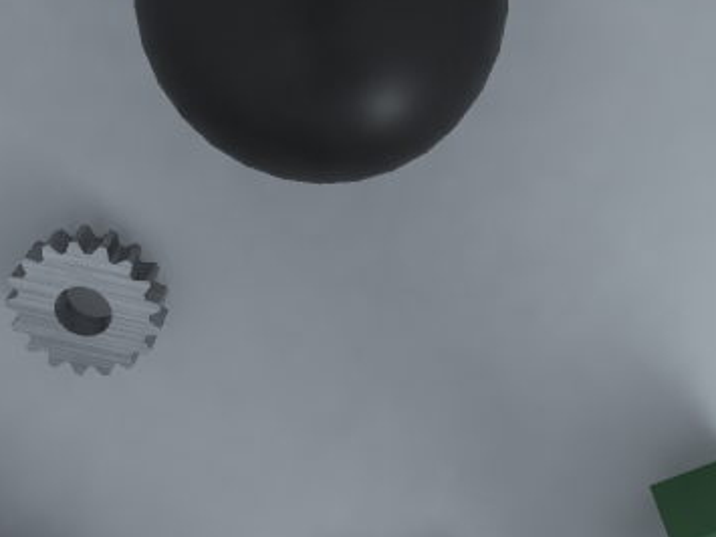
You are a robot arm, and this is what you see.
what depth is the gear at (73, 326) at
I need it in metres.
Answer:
0.200 metres
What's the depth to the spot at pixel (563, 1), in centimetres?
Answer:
17.2 centimetres
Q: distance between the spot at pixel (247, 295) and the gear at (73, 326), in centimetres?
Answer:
3.7 centimetres
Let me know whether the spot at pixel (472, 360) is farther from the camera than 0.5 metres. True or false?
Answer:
false
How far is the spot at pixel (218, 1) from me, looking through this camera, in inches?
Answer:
4.8 inches
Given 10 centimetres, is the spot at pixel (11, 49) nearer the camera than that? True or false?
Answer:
false
